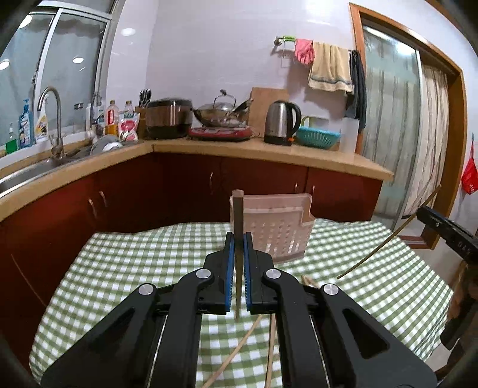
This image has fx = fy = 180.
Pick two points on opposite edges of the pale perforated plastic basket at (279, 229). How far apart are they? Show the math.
Physical span ≈ 15.1 cm
Edge pixels: (278, 194), (280, 261)
Span in the image = √((280 - 278)² + (261 - 194)²) = 67 px
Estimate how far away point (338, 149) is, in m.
1.029
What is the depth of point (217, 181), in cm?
79.8
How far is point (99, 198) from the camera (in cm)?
52.9
